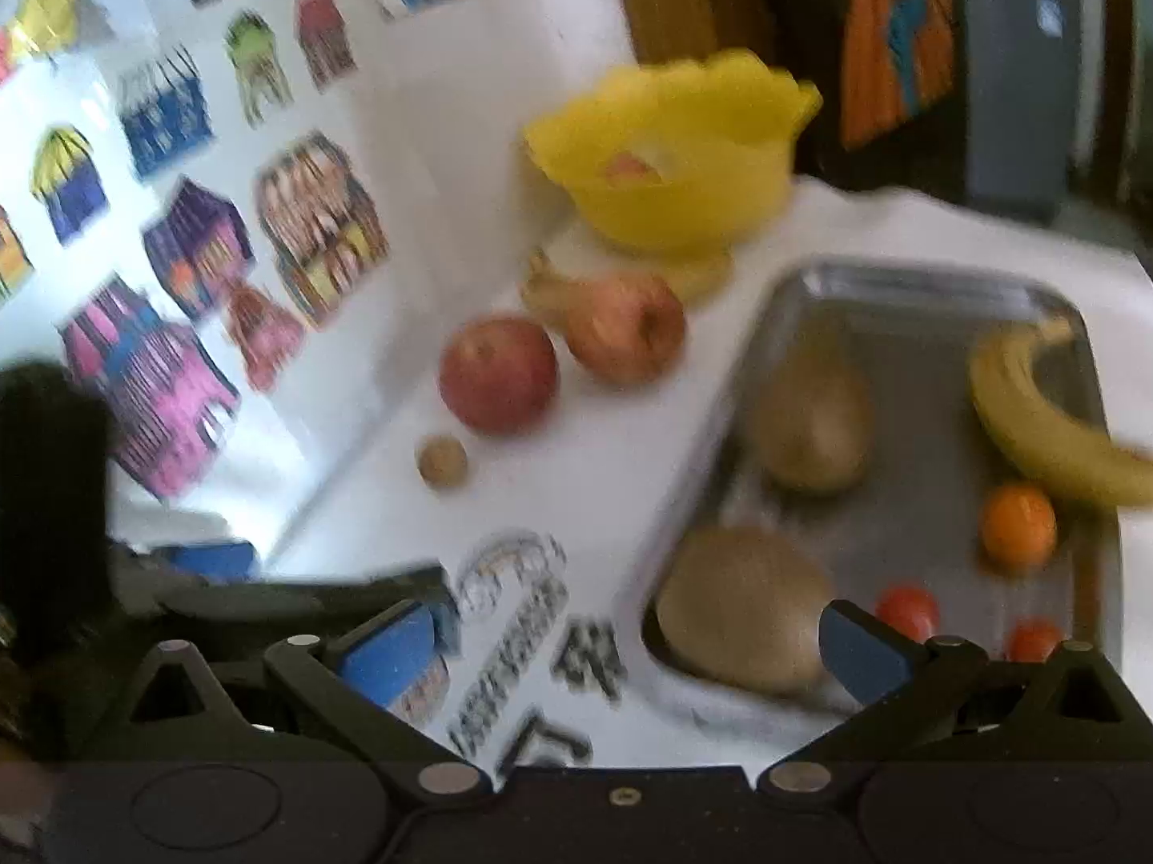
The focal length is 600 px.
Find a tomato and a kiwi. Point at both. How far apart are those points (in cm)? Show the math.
Tomato: pixel (905, 609), depth ≈ 20.1 cm
Kiwi: pixel (741, 602), depth ≈ 20.1 cm
Gap across the image ≈ 6.5 cm
Depth gap = 20.1 − 20.1 = 0.0 cm
Straight-line distance = √(gap across the image² + depth gap²) = √(6.5² + 0.0²) = 6.5 cm
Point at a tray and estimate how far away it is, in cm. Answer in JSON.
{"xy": [909, 327], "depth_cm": 33.2}
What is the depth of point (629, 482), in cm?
30.0
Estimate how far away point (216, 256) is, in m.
0.245
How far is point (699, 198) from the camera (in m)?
0.359
